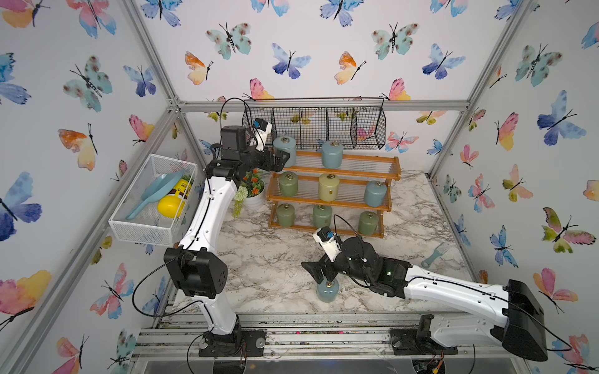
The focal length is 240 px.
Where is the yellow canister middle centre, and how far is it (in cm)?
(328, 183), 88.1 cm
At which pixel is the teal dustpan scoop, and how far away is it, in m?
(160, 188), 0.686 m
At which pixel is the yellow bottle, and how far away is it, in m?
(171, 205), 0.709 m
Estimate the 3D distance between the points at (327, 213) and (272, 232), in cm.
25.5
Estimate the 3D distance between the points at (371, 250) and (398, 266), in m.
0.078
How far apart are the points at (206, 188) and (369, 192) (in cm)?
57.1
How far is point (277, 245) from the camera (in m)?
0.985
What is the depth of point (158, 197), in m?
0.693
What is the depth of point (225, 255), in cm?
95.4
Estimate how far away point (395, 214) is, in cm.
108.7
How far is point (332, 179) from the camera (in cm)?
88.2
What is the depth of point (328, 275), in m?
0.638
